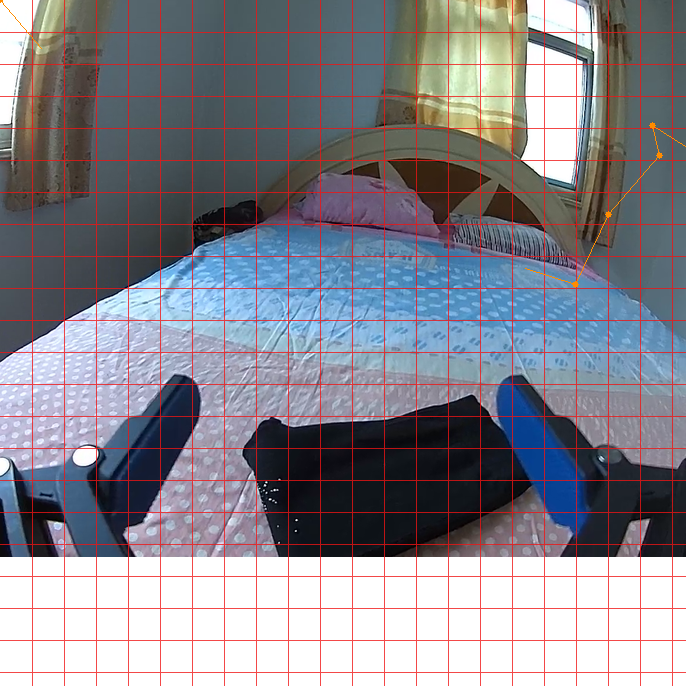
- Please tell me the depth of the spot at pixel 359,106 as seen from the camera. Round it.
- ~1.8m
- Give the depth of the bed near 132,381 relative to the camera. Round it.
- ~0.4m
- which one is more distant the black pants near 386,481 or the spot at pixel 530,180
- the spot at pixel 530,180
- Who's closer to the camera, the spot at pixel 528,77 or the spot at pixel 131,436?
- the spot at pixel 131,436
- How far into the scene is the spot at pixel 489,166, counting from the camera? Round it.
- ~1.8m
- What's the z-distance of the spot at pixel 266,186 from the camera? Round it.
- ~2.0m
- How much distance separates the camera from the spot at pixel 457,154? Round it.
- ~1.8m
